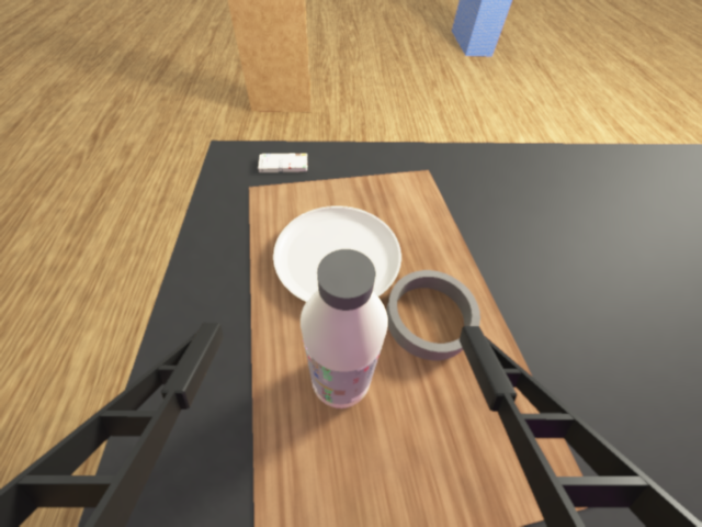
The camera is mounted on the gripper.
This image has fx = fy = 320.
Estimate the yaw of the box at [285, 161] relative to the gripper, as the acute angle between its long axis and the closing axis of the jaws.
5°
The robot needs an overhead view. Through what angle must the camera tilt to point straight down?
36°
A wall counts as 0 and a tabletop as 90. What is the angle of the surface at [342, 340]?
23°
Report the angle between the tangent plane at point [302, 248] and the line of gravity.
90°
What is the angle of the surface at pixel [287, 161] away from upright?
88°
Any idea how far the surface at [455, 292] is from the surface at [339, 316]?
21.4 centimetres
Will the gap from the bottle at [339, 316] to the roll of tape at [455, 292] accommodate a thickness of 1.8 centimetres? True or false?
True
